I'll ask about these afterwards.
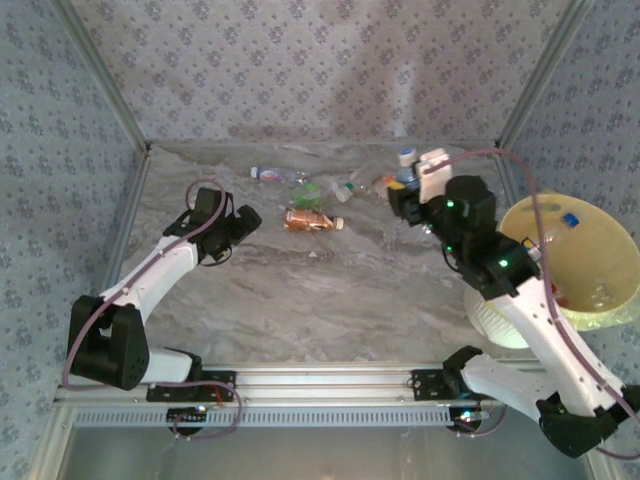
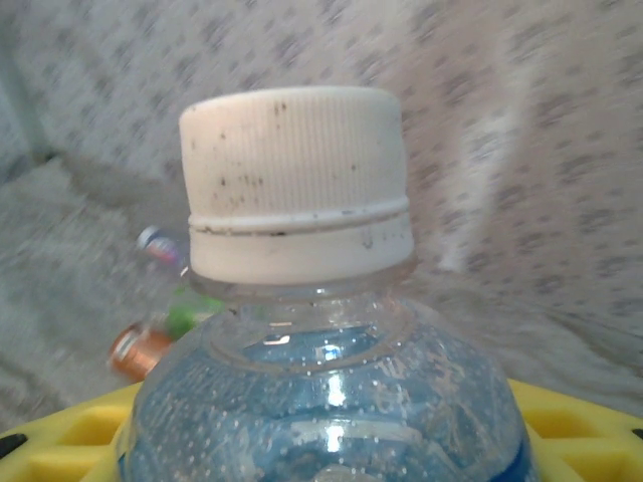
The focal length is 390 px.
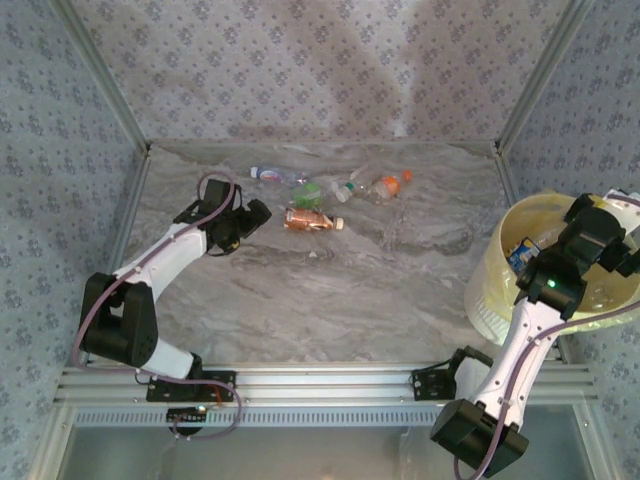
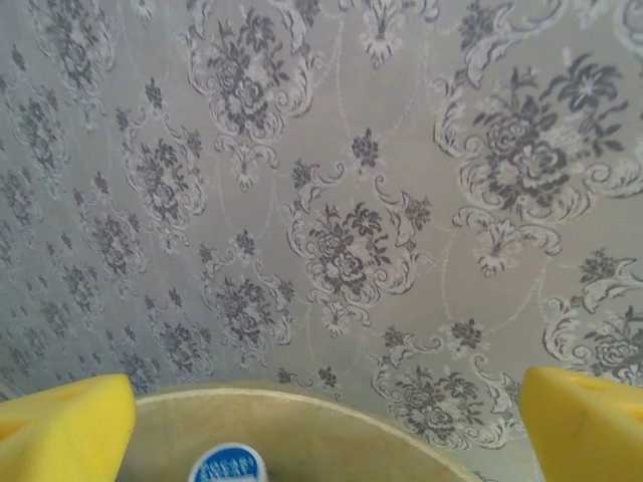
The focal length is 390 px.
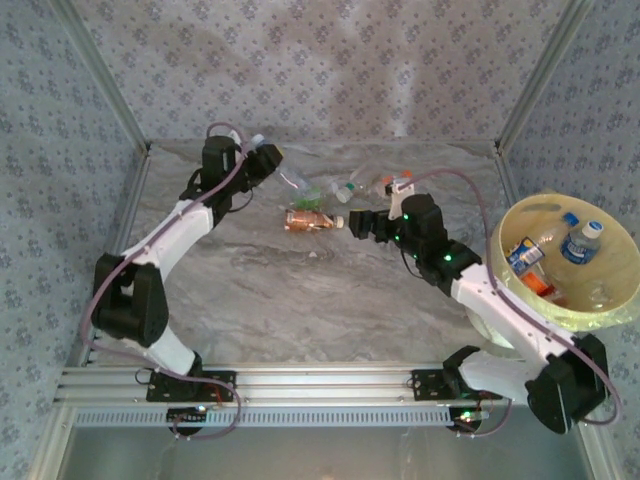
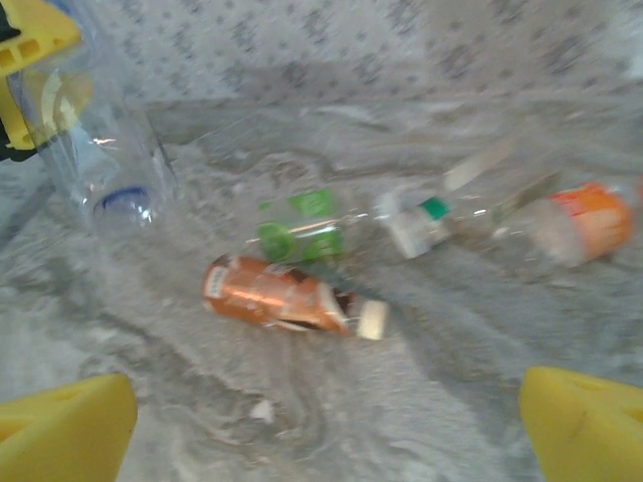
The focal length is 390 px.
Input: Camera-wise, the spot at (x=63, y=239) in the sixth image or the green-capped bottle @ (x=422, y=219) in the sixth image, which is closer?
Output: The green-capped bottle @ (x=422, y=219) in the sixth image.
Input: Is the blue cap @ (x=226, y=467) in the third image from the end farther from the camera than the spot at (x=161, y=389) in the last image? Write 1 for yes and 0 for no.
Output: 0
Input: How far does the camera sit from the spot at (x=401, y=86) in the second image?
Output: ~514 millimetres.
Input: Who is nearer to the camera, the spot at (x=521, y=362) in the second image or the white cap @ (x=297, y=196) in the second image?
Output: The white cap @ (x=297, y=196) in the second image.
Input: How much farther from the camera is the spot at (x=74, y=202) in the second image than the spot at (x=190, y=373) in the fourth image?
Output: 412 millimetres.
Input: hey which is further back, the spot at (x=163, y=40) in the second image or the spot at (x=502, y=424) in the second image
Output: The spot at (x=163, y=40) in the second image.
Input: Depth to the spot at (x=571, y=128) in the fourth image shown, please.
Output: ~116 millimetres.
